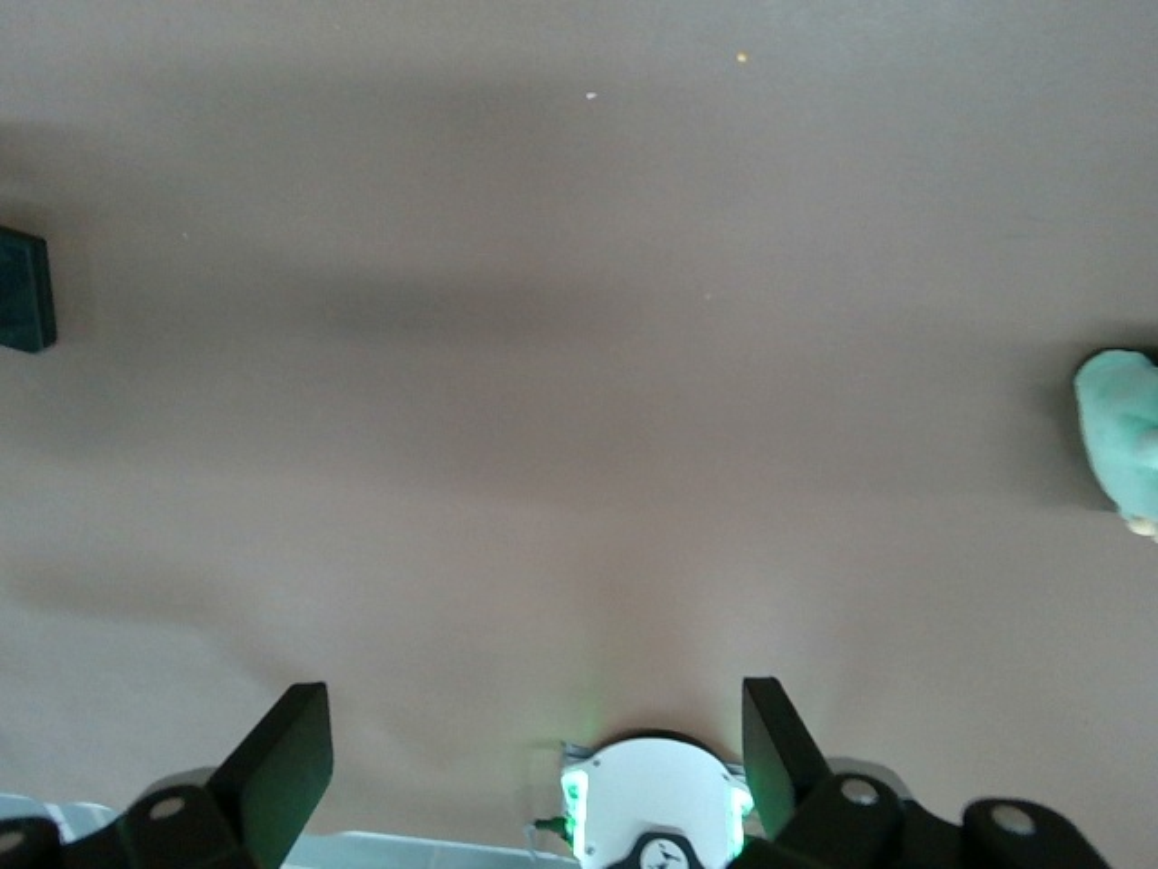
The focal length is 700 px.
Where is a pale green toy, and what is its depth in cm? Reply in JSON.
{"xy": [1122, 435], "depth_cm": 39.8}
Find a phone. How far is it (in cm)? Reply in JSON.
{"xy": [22, 290], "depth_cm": 46.1}
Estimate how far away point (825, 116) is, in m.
0.384
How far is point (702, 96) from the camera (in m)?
0.385
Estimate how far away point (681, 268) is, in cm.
43.4
